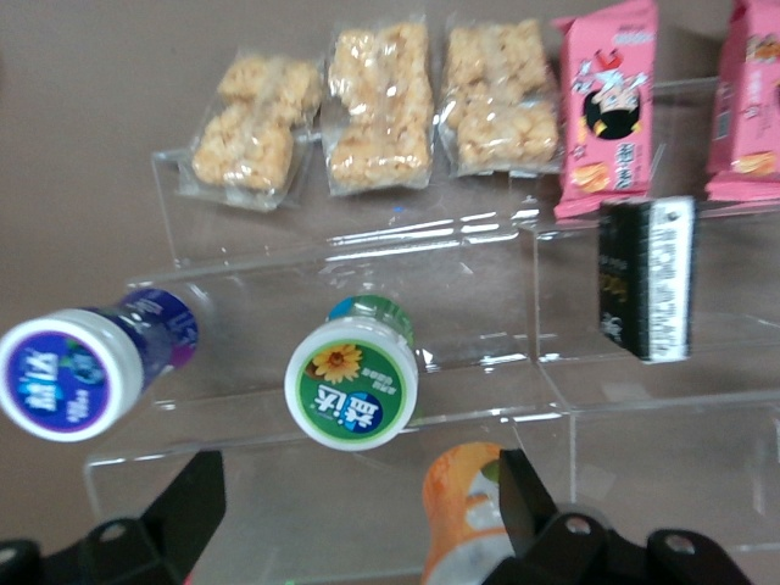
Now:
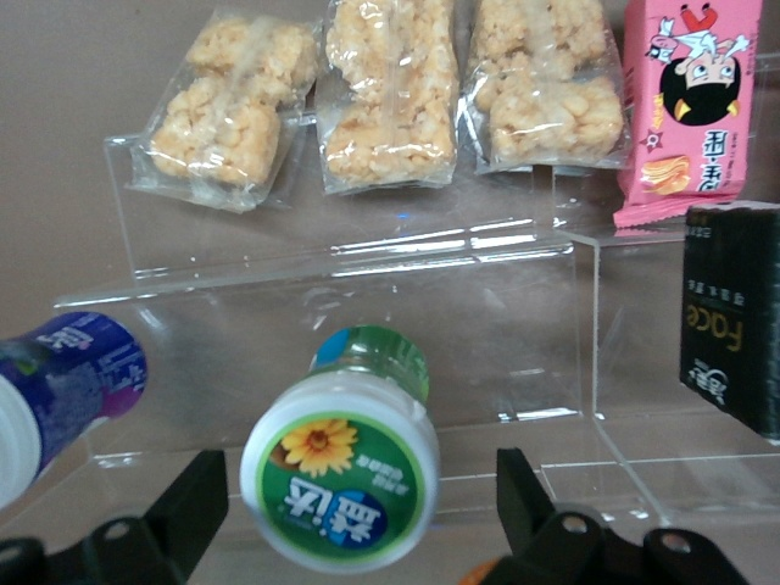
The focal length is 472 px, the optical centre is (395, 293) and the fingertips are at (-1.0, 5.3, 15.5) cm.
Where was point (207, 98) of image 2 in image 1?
[236, 121]
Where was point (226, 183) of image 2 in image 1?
[253, 189]
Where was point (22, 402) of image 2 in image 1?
[130, 343]
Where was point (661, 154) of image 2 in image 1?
[585, 161]
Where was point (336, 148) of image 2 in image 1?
[339, 159]
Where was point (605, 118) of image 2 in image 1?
[543, 135]
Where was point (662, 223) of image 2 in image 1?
[590, 214]
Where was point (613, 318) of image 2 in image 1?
[554, 286]
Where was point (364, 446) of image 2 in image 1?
[367, 362]
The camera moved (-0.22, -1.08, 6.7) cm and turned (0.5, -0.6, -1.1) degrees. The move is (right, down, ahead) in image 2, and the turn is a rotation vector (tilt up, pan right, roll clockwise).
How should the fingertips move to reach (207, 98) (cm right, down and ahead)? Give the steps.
In image 1: (236, 121)
Lens distortion: small
Corrected for the turn = (236, 121) rotated by (-0.5, 0.6, 1.1) degrees = (245, 123)
Shift in x = 245 − 207 = 38 px
Pixels from centre = 245 − 395 = -150 px
Depth = (focal length × move right − pixels from centre × move ahead) ÷ shift = (472 × (-0.22) − (-150) × 6.7) ÷ 38 = (-103.84 − (-1005)) ÷ 38 = 901.16 ÷ 38 = 23.7 cm
Right of the camera ≈ -9.5 cm
Down from the camera ≈ -9.9 cm
Offset = (right, down, depth) − fingertips = (-9.5, -9.9, 23.7) − (-1.0, 5.3, 15.5) = (-8.5, -15.2, 8.2) cm
If I closed now, would that point be between the fingertips? no
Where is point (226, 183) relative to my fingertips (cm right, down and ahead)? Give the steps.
In image 1: (253, 189)
Lens distortion: small
Corrected for the turn = (253, 189) rotated by (-0.5, 0.6, 1.1) degrees = (261, 191)
Shift in x = 261 − 226 = 35 px
Pixels from centre = 261 − 395 = -134 px
Depth = (focal length × move right − pixels from centre × move ahead) ÷ shift = (472 × (-0.22) − (-134) × 6.7) ÷ 35 = (-103.84 − (-897.8)) ÷ 35 = 793.96 ÷ 35 = 22.7 cm
Right of the camera = (x − centre x) × depth ÷ focal length = (226 − 395) × 22.7 ÷ 472 = -8.1 cm
Down from the camera = (y − centre y) × depth ÷ focal length = (183 − 293) × 22.7 ÷ 472 = -5.3 cm
Offset = (right, down, depth) − fingertips = (-8.1, -5.3, 22.7) − (-1.0, 5.3, 15.5) = (-7.1, -10.6, 7.2) cm
If I closed now, would that point be between the fingertips? no
